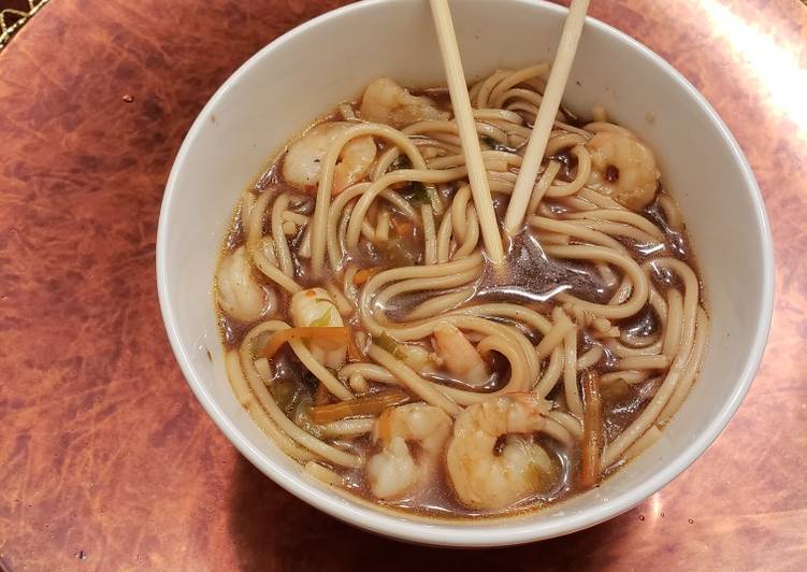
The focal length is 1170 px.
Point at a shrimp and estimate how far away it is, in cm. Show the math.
Position in the image: (512, 457)
Edge pixels: (475, 508), (526, 394)
Apparent size = √((526 - 475)² + (508 - 394)²) = 125 px
Physical size ≈ 3.1 cm
Depth = focal length · physical size / apparent size = 1170 · 3.1 / 125 = 29.0 cm
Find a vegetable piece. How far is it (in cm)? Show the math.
Position in the image: (591, 429)
Edge pixels: (590, 486), (592, 371)
Apparent size = √((592 - 590)² + (486 - 371)²) = 115 px
Physical size ≈ 3.0 cm
Depth = focal length · physical size / apparent size = 1170 · 3.0 / 115 = 30.5 cm
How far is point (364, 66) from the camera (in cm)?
34.4
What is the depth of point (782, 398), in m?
0.346
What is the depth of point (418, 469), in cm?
29.8
